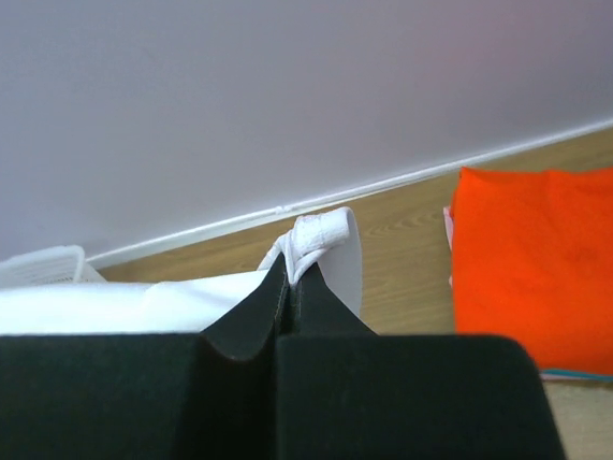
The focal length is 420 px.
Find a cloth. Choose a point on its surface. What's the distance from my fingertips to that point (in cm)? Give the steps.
Where the fingertips would meet: pixel (297, 260), depth ≈ 14.9 cm
Cloth: pixel (553, 247), depth ≈ 41.2 cm
Ahead = object depth - fingertip depth = 41.2 - 14.9 = 26.3 cm
Right of the fingertips ≈ 24.2 cm
Down from the fingertips ≈ 2.3 cm
Total distance = √(ahead² + right² + down²) = √(26.3² + 24.2² + 2.3²) = 35.8 cm
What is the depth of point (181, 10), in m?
0.383
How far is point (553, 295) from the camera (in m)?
0.392
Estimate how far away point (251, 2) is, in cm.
38.1
